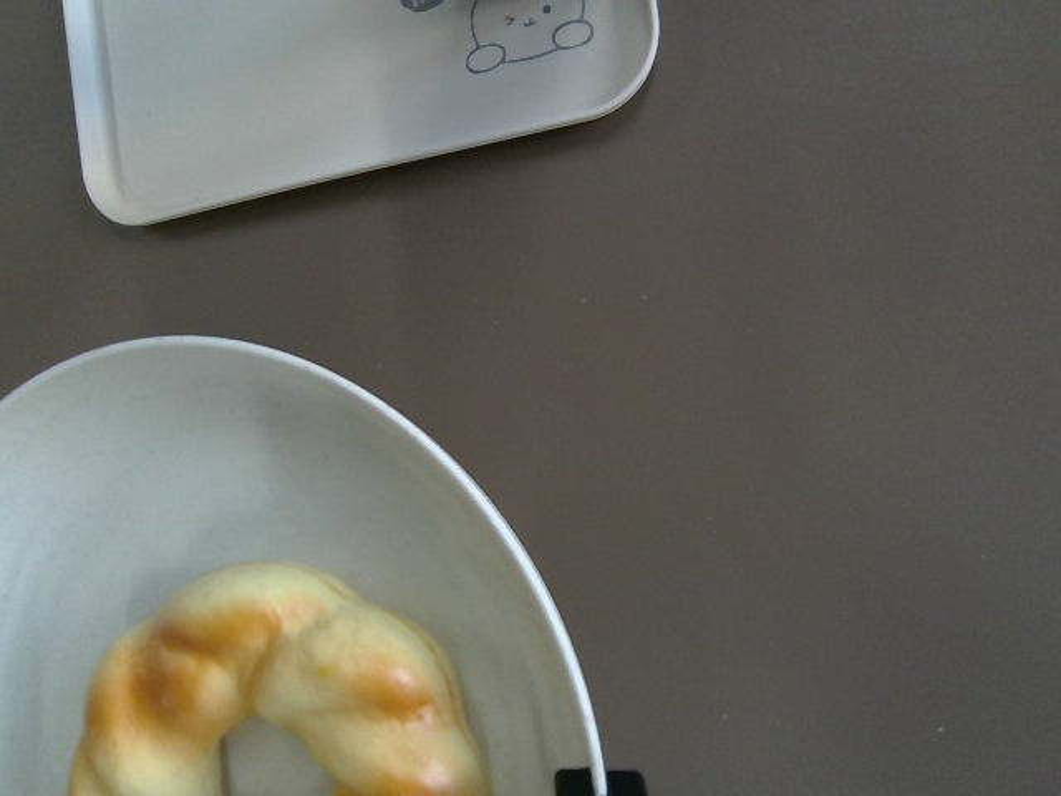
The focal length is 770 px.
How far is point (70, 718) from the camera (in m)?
0.198
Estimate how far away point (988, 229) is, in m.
0.291
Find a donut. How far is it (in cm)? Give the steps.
Position in the image: (271, 642)
Edges: (92, 679), (456, 679)
Apparent size = 456 − 92 = 364 px
Physical size ≈ 8.5 cm
Distance = focal length × physical size / apparent size = 770 × 8.5 / 364 = 18.0 cm
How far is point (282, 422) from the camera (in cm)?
18.1
